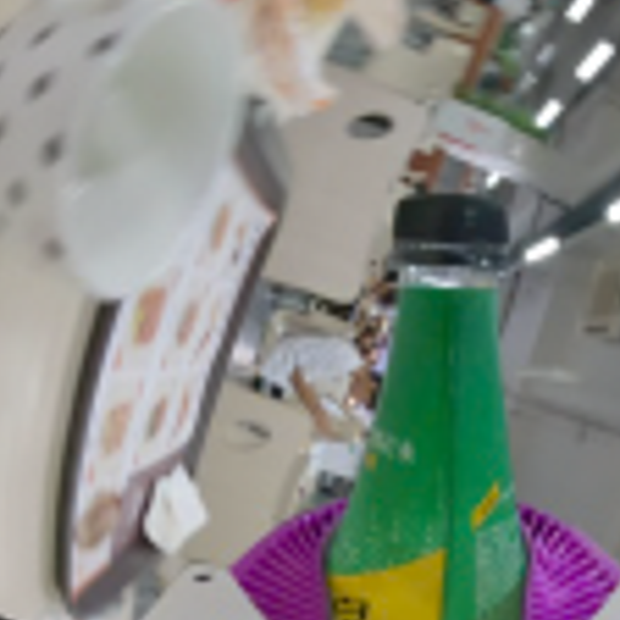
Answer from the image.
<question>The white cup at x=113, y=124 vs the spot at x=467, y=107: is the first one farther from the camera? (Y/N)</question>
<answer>N.</answer>
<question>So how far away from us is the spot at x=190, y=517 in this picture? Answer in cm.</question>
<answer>49.3 cm.</answer>
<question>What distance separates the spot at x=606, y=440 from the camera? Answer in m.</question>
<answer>3.893 m.</answer>
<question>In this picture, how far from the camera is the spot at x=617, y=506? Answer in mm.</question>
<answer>3323 mm.</answer>
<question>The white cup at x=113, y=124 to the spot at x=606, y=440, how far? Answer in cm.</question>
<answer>490.9 cm.</answer>
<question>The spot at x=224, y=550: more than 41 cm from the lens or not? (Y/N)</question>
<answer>Y.</answer>
